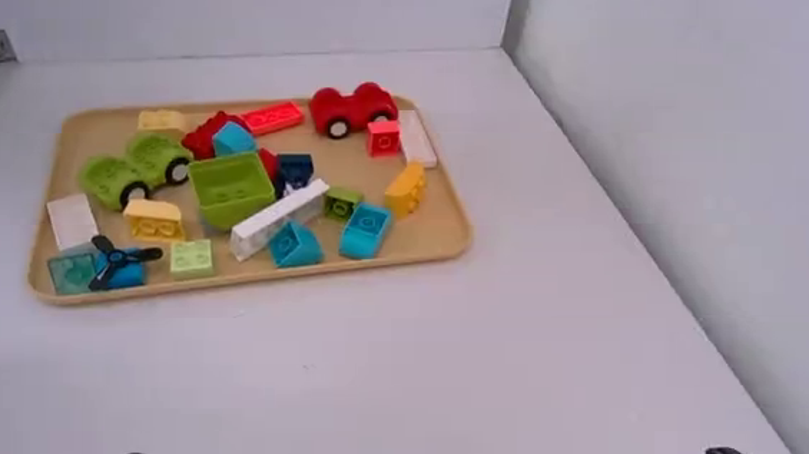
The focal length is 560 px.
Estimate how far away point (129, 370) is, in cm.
41.3
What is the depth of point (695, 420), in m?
0.442
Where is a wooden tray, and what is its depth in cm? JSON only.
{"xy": [436, 234], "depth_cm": 54.2}
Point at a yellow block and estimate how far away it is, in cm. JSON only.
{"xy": [404, 192], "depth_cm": 53.0}
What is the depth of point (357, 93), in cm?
63.6
